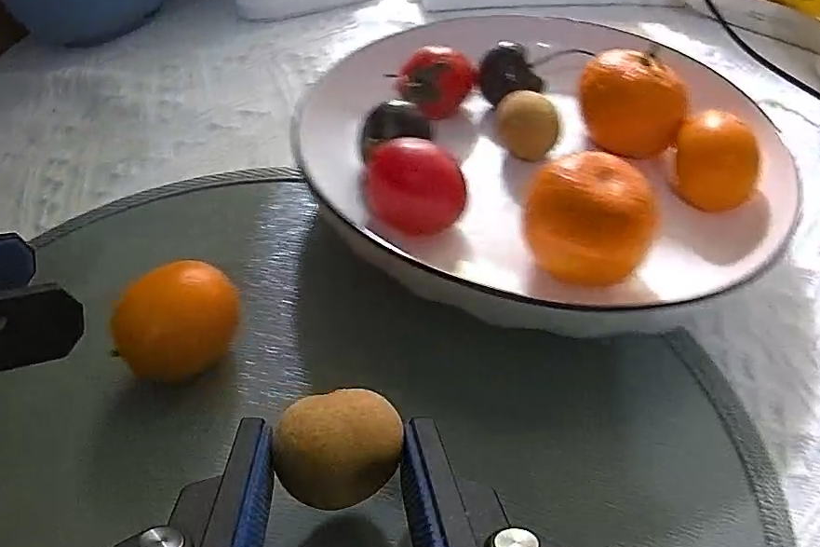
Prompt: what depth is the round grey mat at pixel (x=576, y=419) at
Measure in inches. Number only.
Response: 5.3

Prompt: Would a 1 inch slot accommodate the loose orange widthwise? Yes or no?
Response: no

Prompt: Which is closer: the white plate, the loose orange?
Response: white plate

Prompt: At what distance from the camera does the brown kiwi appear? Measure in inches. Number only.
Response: 4.3

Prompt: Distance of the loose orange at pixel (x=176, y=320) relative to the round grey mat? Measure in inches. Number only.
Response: 4.2

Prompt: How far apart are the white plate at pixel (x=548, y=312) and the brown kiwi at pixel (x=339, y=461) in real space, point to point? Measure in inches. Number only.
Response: 2.2

